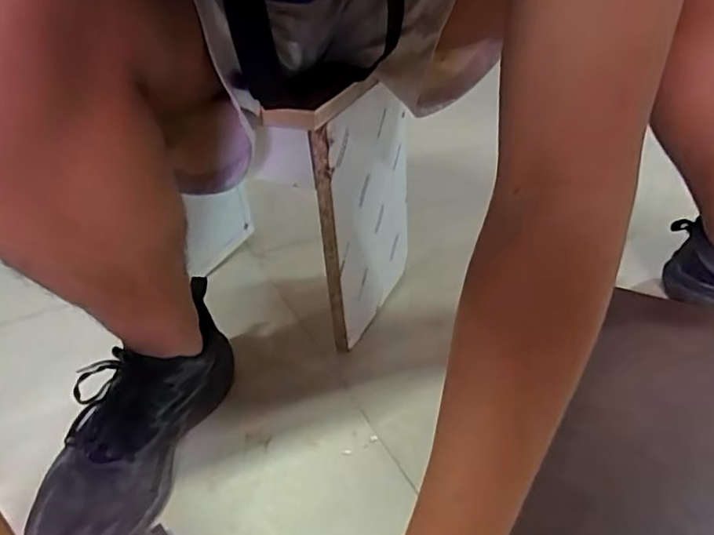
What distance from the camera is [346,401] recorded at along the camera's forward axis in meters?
0.660

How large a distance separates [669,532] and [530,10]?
1.431 feet

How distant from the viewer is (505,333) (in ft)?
1.084

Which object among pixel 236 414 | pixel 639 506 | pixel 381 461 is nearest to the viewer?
pixel 639 506

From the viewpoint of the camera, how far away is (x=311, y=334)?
2.523 feet

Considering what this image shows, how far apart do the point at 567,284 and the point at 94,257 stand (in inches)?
10.68

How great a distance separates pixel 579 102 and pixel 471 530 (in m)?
0.241

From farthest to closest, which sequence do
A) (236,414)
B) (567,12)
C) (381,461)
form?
1. (236,414)
2. (381,461)
3. (567,12)

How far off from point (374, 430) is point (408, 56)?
388 millimetres

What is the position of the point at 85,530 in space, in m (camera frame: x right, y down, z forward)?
(-0.225, 0.219, 0.480)

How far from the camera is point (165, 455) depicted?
1.809ft

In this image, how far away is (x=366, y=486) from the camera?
55.7cm

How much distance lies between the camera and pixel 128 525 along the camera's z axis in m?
0.501

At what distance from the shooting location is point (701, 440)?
1.874ft

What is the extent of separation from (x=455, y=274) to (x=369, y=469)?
1.049 metres

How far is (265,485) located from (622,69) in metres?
0.477

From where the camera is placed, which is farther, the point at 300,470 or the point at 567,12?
the point at 300,470

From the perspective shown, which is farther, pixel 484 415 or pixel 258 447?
pixel 258 447

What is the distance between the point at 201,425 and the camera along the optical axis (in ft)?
2.058

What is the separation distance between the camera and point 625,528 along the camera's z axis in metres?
0.496

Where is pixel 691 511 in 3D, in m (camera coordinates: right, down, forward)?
(0.290, 0.212, 0.500)

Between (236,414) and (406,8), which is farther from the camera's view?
(236,414)

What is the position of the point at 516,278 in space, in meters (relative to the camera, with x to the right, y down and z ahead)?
(0.092, 0.006, 0.331)
